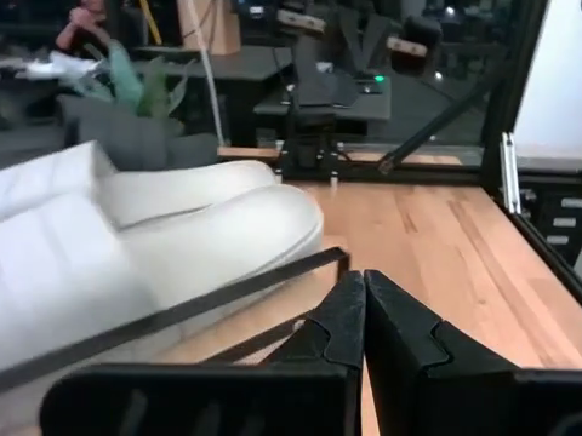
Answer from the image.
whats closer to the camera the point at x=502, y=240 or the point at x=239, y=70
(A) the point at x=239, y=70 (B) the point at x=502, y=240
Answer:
B
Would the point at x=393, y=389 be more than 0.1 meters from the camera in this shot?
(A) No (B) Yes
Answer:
A
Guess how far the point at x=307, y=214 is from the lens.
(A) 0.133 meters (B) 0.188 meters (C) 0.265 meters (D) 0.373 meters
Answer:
C
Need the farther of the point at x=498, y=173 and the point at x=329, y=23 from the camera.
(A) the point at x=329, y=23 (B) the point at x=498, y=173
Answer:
B
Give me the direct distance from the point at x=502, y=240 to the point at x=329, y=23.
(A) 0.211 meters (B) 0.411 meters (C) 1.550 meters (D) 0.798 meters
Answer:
B
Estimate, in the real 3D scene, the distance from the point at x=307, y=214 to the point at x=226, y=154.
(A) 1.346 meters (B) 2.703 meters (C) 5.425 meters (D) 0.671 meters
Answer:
D
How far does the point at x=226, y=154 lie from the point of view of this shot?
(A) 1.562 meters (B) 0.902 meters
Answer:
B
